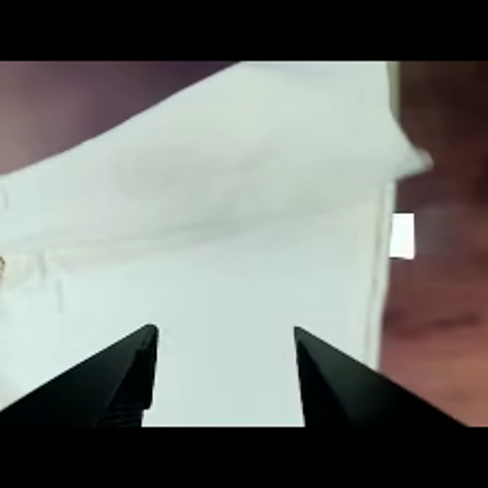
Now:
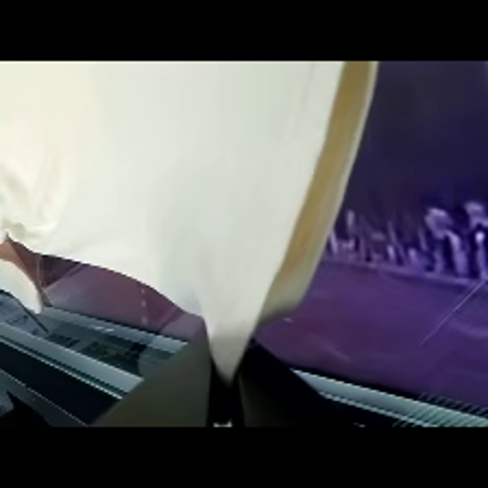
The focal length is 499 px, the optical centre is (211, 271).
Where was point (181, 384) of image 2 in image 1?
on the gripper
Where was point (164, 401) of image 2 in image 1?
on the gripper
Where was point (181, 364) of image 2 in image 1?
on the gripper
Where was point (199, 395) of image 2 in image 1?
on the gripper
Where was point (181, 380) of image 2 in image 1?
on the gripper
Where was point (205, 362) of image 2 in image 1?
on the gripper
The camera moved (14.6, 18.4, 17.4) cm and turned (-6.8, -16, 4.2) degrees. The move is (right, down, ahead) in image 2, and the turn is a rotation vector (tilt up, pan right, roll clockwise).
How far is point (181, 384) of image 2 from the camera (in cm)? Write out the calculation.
Same point in image 1: it moves with the camera, so can't triangulate
Depth by eye ≈ 11.7 cm
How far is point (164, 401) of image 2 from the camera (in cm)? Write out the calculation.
Same point in image 1: it moves with the camera, so can't triangulate
Depth by eye ≈ 10.7 cm
